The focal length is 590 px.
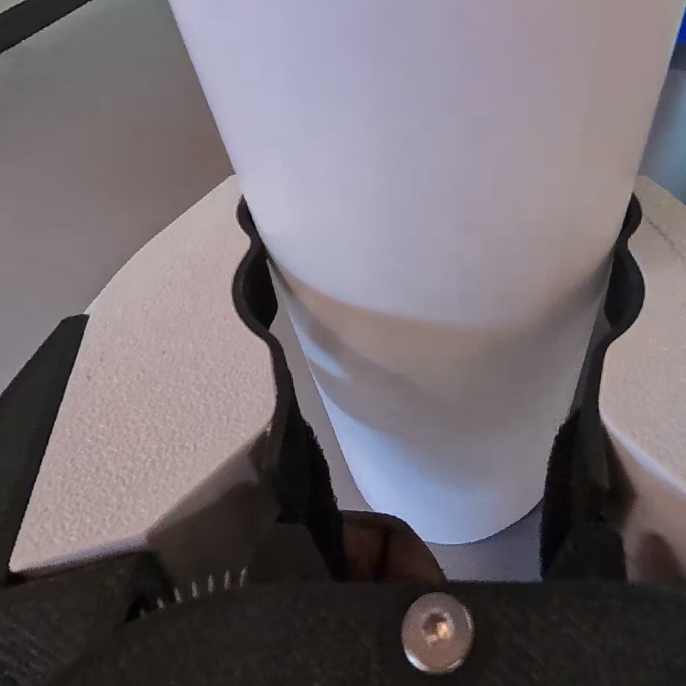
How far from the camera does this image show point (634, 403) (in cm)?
7.1

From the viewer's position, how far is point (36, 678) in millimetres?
62

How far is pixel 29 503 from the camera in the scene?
0.075m

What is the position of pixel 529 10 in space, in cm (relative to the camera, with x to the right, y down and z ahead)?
(1.8, -3.2, 4.9)

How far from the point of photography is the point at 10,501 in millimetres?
75

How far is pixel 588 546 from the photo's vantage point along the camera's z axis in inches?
2.39

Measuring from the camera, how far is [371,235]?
79mm

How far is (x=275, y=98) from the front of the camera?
66 millimetres

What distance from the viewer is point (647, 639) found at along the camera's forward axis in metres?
0.051

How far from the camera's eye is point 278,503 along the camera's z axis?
0.081 meters
